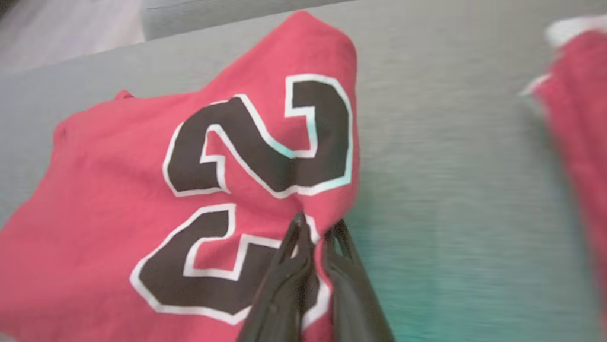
further back: pixel (478, 100) or pixel (508, 300) - Pixel (478, 100).
pixel (577, 278) camera range - 0.11m.
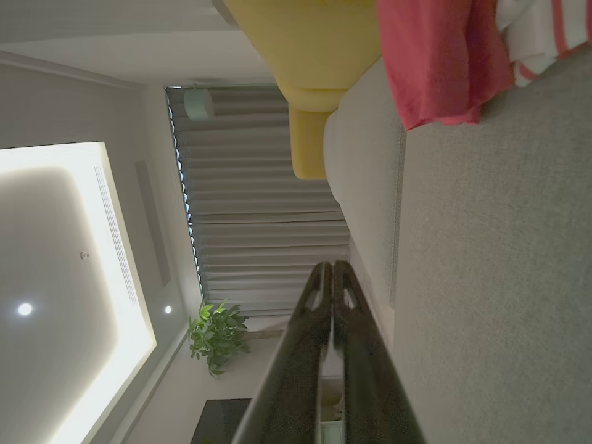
further back: the spotlights @ (25, 309) or the garment @ (439, 61) - The spotlights.
pixel (328, 81) camera range - 1.22m.
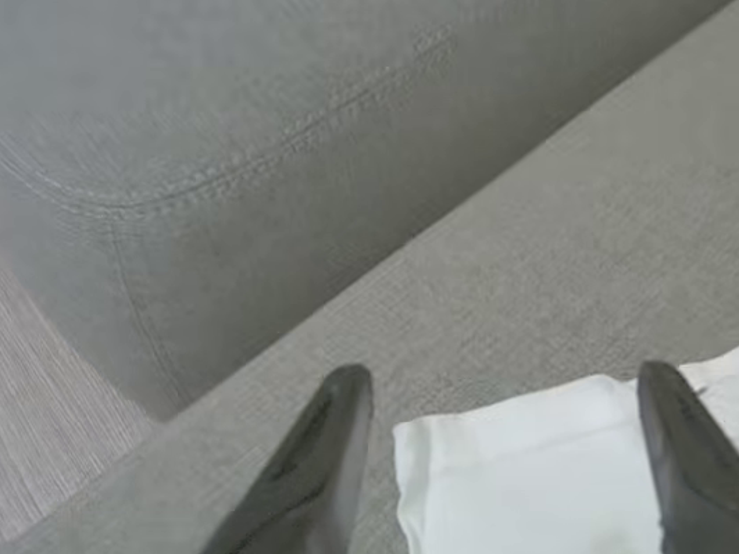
further back: pixel (445, 318) or the padded grey armrest @ (239, 10) - The padded grey armrest @ (239, 10).
pixel (339, 275) camera range - 0.35m.
